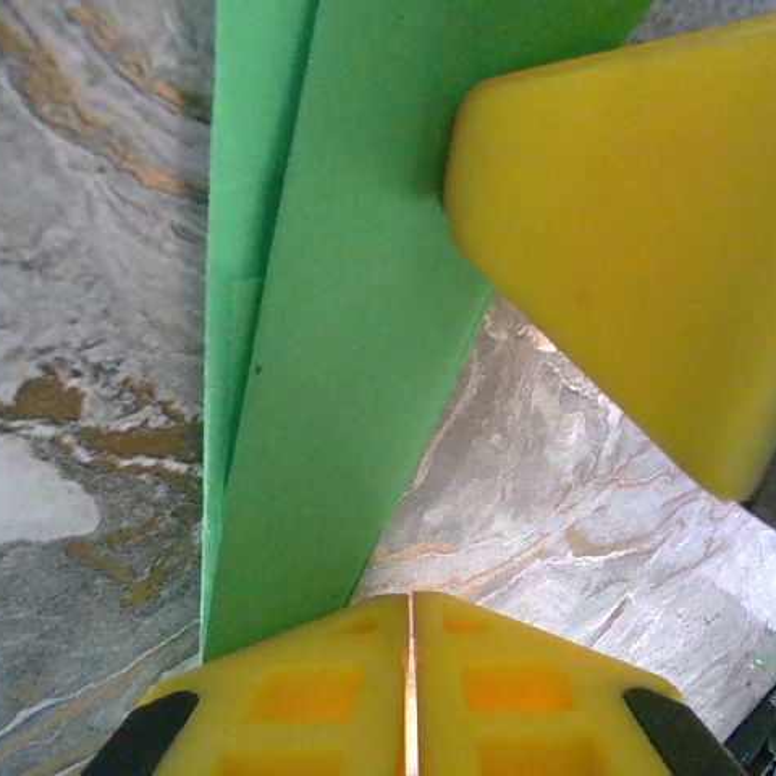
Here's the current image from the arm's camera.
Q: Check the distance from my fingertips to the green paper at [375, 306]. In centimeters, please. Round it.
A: About 5 centimeters
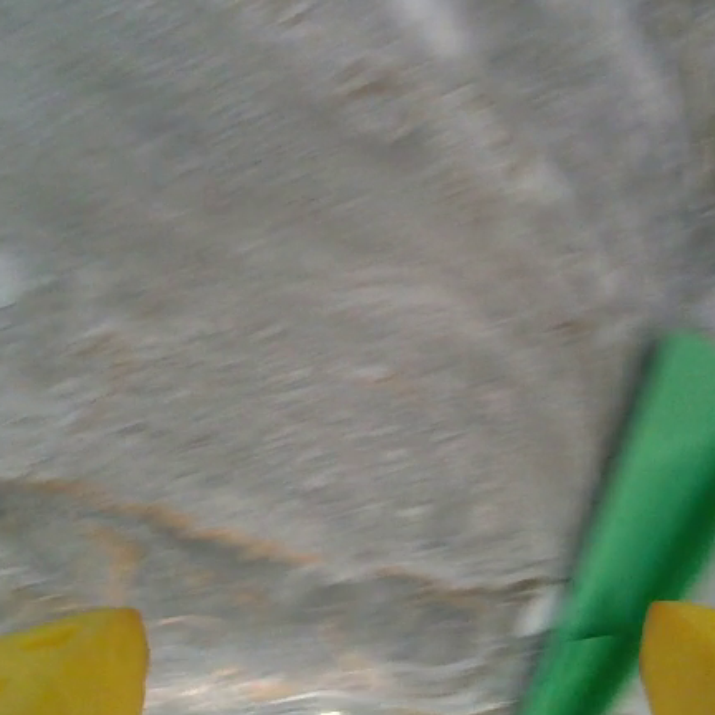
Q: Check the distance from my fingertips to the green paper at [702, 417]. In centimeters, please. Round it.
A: About 18 centimeters
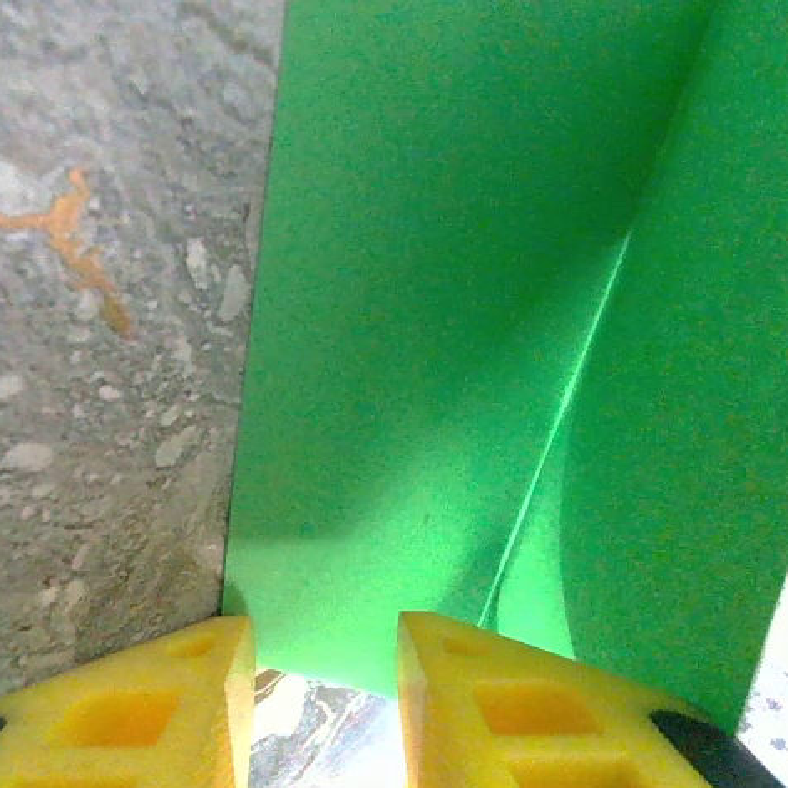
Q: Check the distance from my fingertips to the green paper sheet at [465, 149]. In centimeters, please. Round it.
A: About 7 centimeters
